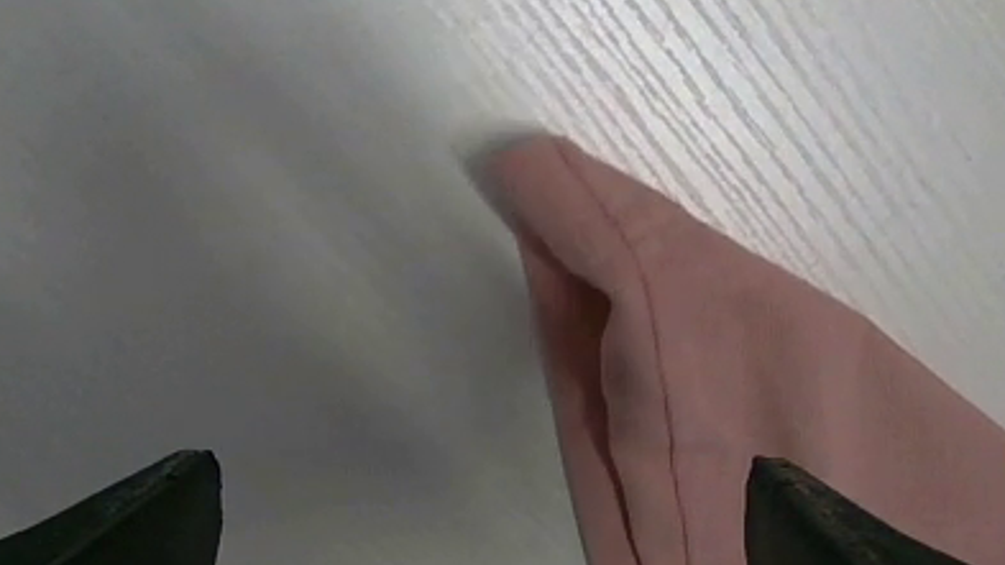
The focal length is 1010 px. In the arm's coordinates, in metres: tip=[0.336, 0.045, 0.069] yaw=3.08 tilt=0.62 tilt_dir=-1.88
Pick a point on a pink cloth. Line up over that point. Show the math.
Pink cloth: pixel (694, 356)
Spot straight below the gripper: (443, 373)
Gap right in the picture ≈ 0.051 m
Gap up in the picture ≈ 0.002 m
Picture right, in the arm's axes = (cos(yaw), sin(yaw)) = (cos(3.08), sin(3.08)) = (-0.998, 0.062)
Picture up, in the arm's axes = (-sin(yaw), cos(yaw)) = (-0.062, -0.998)
Move = gap right * picture right + gap up * picture up = 0.051 * (-0.998, 0.062) + 0.002 * (-0.062, -0.998) = (-0.051, 0.001) m
Goal = tip + move = (0.336, 0.045) + (-0.051, 0.001) = (0.285, 0.046) m
Length of the move = sqrt((-0.051)^2 + 0.001^2) = 0.051 m
Already lined up (within 0.02 m)? 0.051 >= 0.02, so no
